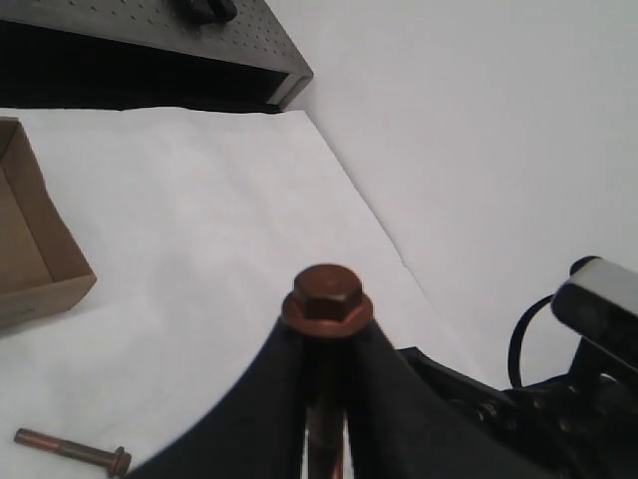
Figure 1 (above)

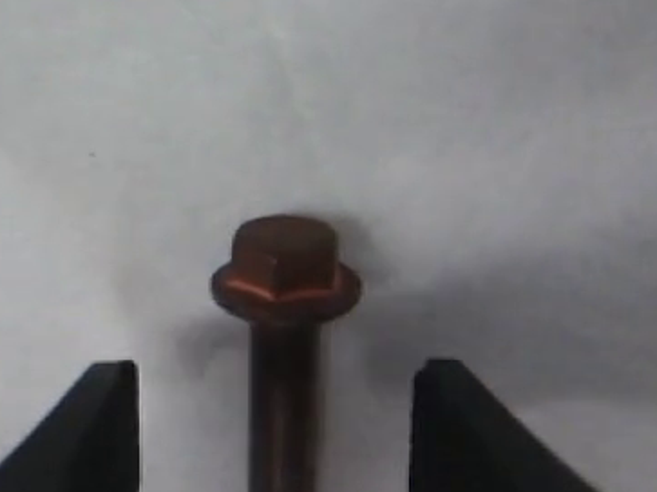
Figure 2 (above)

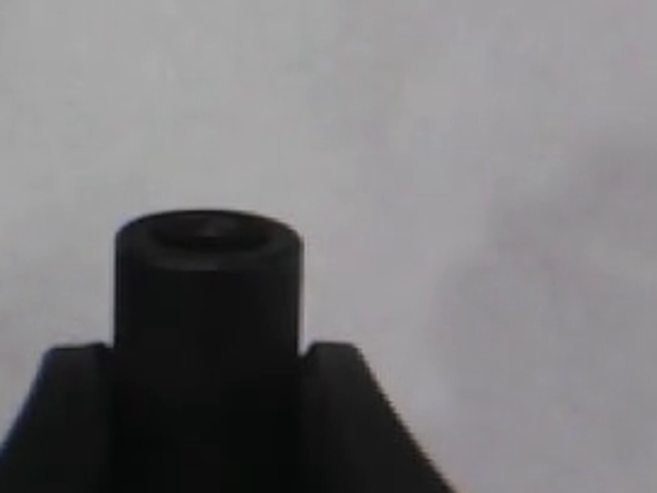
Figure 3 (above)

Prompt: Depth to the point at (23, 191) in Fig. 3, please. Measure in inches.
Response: 10.8

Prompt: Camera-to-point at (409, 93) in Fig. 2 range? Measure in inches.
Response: 4.9

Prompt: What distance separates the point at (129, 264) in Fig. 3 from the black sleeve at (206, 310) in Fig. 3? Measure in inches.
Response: 0.3

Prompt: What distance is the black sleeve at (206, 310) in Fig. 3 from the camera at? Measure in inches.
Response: 4.2

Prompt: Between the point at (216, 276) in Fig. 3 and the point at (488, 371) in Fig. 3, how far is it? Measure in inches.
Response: 7.6

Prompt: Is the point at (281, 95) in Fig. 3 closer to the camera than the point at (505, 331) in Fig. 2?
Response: No

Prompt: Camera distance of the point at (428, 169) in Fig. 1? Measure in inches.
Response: 29.2

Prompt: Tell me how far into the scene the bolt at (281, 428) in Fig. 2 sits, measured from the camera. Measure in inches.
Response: 5.1

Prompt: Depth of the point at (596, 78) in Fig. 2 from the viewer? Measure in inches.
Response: 4.8

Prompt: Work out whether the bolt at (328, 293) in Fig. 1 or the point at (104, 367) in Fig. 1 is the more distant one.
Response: point at (104, 367) in Fig. 1

